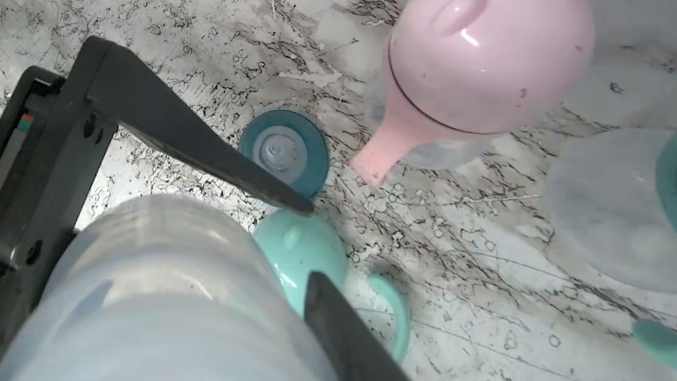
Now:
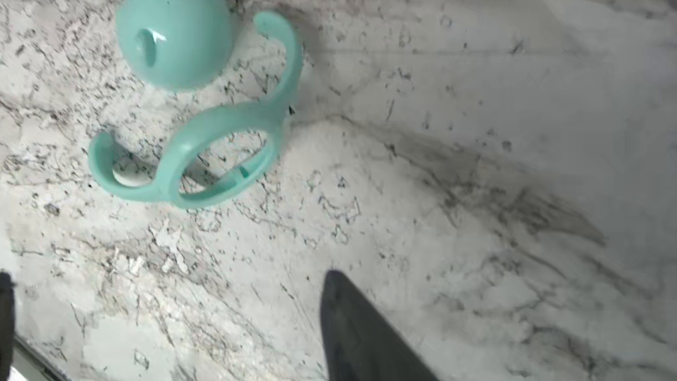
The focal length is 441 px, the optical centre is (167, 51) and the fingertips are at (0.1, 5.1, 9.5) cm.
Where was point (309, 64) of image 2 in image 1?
[414, 334]
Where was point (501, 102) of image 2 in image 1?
out of view
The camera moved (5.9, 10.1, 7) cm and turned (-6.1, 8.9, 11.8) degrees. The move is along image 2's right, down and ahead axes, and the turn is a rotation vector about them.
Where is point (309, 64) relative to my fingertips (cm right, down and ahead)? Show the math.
In image 1: (414, 334)
Lens distortion: small, but non-square pixels can throw off triangulation
Depth by eye: about 25.8 cm
Right of the camera = (x - centre x) * depth / focal length = (309 - 167) * 25.8 / 441 = 8.3 cm
Down from the camera = (y - centre y) * depth / focal length = (64 - 51) * 25.8 / 441 = 0.8 cm
From the fingertips = (right, down, depth) - fingertips = (8.3, 0.8, 25.8) - (0.1, 5.1, 9.5) = (8.2, -4.3, 16.3) cm
Is that point where the fingertips would close? no
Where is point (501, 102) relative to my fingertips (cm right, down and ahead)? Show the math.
In image 1: out of view, so can't triangulate
Depth by eye: about 23.3 cm
Right of the camera: about 17.7 cm
Down from the camera: about 2.5 cm
From the fingertips = (right, down, depth) - fingertips = (17.7, 2.5, 23.3) - (0.1, 5.1, 9.5) = (17.6, -2.6, 13.8) cm
Is that point where the fingertips would close? no
